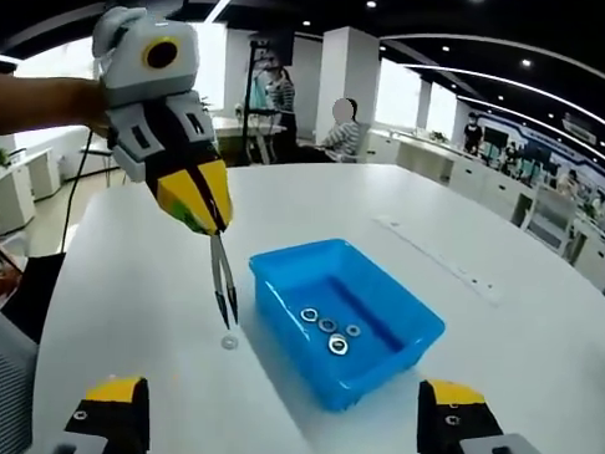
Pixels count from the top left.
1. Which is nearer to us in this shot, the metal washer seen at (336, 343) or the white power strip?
The metal washer
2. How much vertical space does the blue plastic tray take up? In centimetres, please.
Roughly 5.2 cm
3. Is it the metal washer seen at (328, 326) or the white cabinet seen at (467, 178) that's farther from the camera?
The white cabinet
